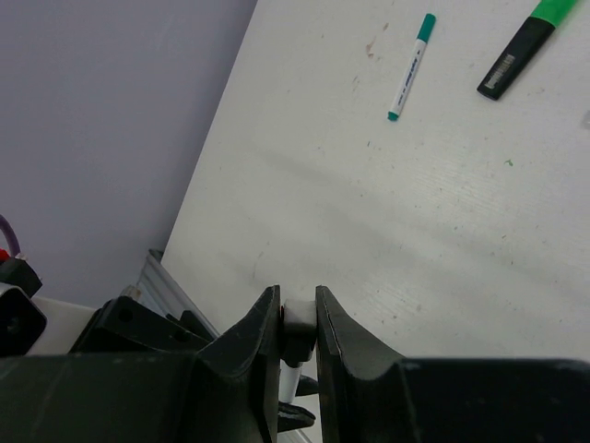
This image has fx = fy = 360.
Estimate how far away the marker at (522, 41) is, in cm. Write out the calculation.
True size: about 2.6 cm
Edge pixels: (514, 35), (536, 52)
Size in pixels = sqrt((536 - 514)^2 + (52 - 35)^2) = 28 px
Depth = focal length * true size / size in pixels = 360 * 2.6 / 28 = 33.4 cm
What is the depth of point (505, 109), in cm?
34.2
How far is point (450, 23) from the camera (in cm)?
39.2
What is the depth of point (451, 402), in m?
0.031
